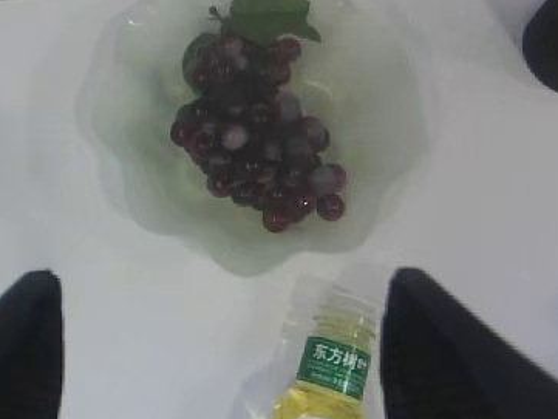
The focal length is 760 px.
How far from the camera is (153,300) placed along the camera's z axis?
518 mm

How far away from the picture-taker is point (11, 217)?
525 millimetres

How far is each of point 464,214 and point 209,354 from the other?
20.2 centimetres

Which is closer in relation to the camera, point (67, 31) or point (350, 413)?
point (350, 413)

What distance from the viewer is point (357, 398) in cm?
47.1

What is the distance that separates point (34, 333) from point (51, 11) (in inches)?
20.31

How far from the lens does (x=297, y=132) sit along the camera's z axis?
47.9cm

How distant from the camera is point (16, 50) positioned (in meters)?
0.557

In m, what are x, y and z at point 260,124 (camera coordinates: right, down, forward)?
(-0.011, -0.053, 0.477)

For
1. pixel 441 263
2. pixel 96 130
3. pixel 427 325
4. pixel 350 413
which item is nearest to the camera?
pixel 427 325

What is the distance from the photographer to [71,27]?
1.857 ft

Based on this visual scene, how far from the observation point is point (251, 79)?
50.5cm

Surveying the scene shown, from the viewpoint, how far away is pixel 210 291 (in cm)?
52.3

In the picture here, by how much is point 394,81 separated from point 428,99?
0.057 m

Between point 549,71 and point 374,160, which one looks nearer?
point 374,160

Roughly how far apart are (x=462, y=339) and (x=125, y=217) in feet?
1.482

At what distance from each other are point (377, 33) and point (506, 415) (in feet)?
1.556

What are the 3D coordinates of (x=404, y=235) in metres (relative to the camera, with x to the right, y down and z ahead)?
(0.086, 0.017, 0.545)

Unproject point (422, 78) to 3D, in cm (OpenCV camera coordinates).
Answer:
(10.8, -9.9, 57.8)

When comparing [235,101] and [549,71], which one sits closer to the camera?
[235,101]

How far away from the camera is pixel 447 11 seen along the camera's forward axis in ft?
1.952

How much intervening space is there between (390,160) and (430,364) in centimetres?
40.9

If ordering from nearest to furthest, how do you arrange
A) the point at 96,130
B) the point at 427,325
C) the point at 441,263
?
1. the point at 427,325
2. the point at 96,130
3. the point at 441,263
